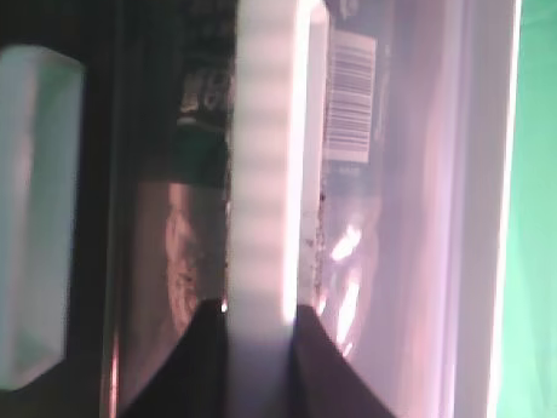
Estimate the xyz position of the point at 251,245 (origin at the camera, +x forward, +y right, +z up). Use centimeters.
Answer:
(10.1, -0.5, -0.6)

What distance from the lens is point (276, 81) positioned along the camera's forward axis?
10.0cm

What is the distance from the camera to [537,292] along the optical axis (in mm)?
396

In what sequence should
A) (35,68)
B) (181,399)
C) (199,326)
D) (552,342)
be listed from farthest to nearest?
(552,342)
(35,68)
(199,326)
(181,399)

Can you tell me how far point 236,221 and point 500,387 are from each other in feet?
1.127

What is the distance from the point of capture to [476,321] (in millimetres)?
178

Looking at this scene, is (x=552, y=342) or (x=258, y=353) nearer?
(x=258, y=353)

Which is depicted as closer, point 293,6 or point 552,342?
point 293,6

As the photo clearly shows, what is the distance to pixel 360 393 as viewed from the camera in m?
0.086

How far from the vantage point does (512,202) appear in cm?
40.2

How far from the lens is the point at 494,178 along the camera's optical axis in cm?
17.8

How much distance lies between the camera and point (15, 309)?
0.557 ft

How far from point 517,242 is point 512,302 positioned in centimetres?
3.8

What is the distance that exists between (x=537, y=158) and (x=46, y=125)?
32.9cm

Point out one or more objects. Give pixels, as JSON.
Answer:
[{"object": "water bottle", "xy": [363, 81]}]

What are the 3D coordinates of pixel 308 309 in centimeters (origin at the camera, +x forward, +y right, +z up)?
(11.3, 0.5, -1.9)

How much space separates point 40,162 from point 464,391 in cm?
14.5

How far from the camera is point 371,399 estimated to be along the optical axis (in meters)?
0.085
